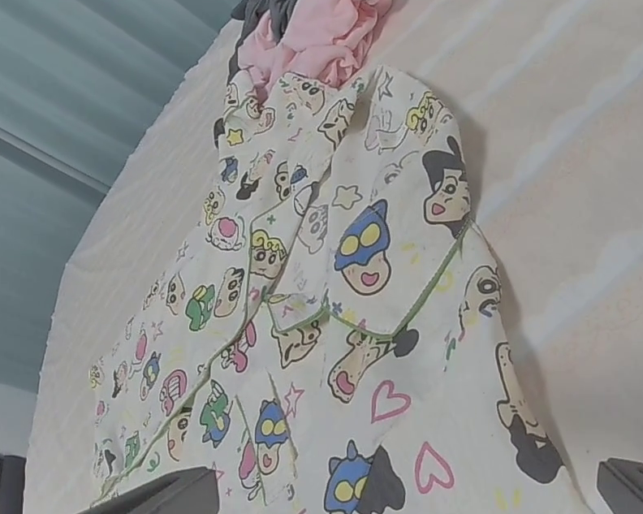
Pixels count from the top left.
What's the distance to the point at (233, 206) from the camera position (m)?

0.455 meters

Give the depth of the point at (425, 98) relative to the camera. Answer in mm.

263 millimeters

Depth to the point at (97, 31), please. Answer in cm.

136.9 centimeters

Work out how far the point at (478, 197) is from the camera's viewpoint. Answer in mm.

228 millimeters

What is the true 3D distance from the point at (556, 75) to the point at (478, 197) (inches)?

3.7 inches

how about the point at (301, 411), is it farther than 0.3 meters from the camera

Nope

